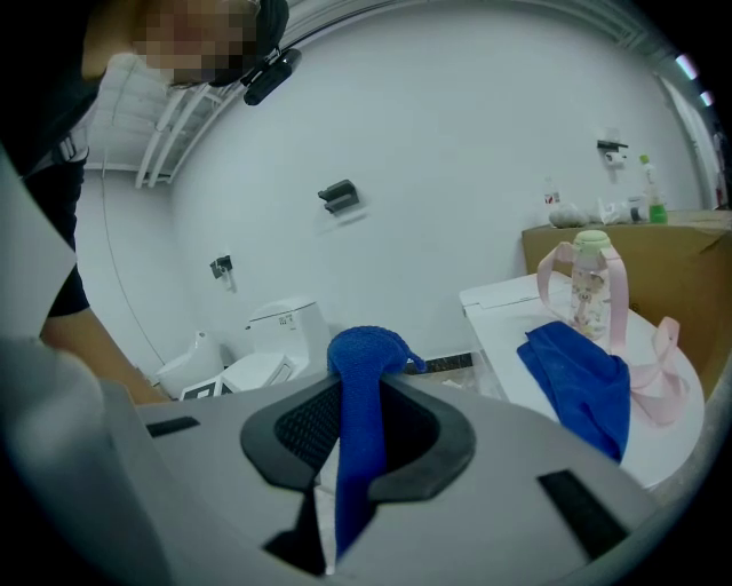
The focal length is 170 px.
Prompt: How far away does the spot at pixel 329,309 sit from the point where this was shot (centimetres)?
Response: Around 102.3 centimetres.

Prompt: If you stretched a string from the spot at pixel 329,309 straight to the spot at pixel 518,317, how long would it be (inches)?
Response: Around 35.5 inches.

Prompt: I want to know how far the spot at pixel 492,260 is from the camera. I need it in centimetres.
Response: Around 71.5 centimetres.

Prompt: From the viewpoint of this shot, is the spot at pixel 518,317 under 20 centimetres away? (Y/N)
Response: N.

